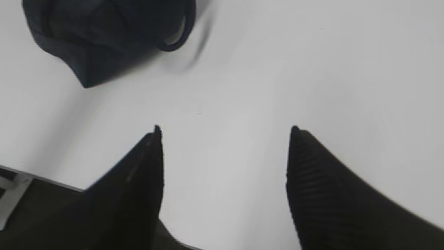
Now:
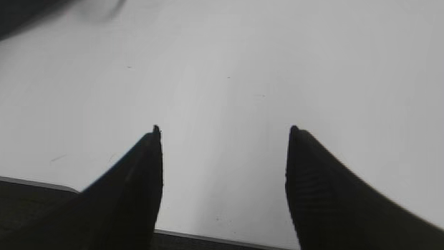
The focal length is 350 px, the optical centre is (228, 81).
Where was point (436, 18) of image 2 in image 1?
out of view
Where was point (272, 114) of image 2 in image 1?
hidden
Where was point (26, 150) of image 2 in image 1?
hidden
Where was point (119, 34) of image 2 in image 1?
[194, 84]
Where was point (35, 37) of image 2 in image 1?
[129, 81]
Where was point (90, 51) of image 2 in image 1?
[170, 97]
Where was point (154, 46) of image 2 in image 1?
[221, 96]
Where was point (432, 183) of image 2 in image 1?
hidden
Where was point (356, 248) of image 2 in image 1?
on the gripper
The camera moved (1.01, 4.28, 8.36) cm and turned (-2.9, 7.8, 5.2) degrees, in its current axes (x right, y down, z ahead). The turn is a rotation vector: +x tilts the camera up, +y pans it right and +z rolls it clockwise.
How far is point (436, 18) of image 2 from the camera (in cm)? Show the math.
In image 1: out of view, so can't triangulate
Depth by eye ≈ 46.2 cm
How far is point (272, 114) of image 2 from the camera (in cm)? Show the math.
In image 1: hidden, so can't triangulate
Depth by eye ≈ 37.4 cm
